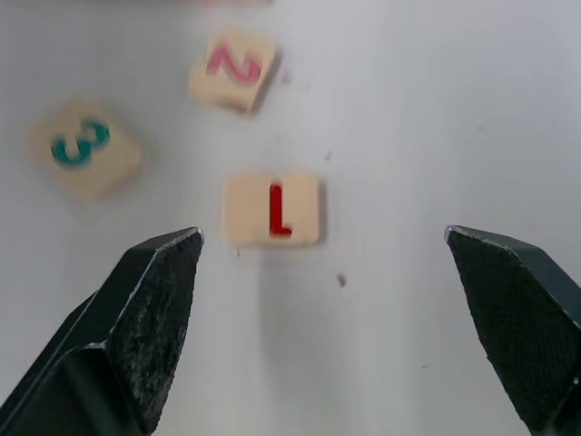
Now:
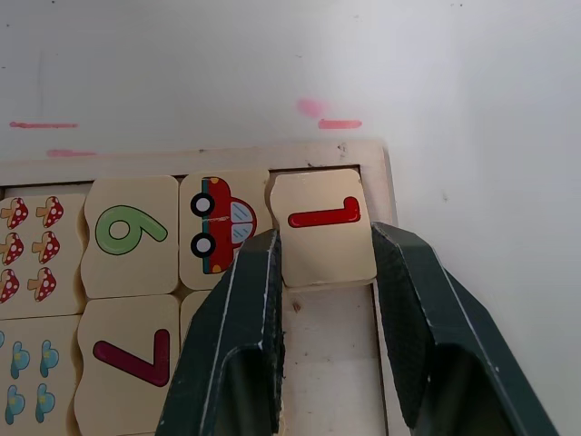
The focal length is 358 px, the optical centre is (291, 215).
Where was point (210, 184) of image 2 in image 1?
out of view
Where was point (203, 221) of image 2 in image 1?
out of view
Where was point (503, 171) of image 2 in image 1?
out of view
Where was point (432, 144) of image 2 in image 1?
out of view
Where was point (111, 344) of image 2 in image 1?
out of view
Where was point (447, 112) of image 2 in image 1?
out of view
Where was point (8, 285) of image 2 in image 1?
out of view
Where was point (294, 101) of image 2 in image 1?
out of view
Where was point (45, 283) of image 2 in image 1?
out of view
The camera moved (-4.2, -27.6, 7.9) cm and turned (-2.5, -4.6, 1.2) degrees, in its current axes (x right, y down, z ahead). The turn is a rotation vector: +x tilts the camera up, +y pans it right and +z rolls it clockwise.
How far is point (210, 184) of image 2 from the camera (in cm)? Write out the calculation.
In image 1: out of view, so can't triangulate
Depth ≈ 11.0 cm
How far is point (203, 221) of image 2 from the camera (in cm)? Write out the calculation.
In image 1: out of view, so can't triangulate
Depth ≈ 10.7 cm
